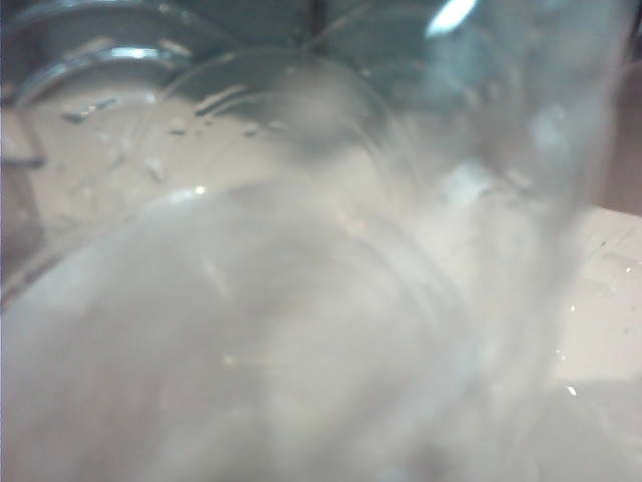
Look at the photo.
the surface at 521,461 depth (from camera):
0.179 m.
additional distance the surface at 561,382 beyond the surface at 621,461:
0.032 m.
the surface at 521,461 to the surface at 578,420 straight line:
0.037 m.
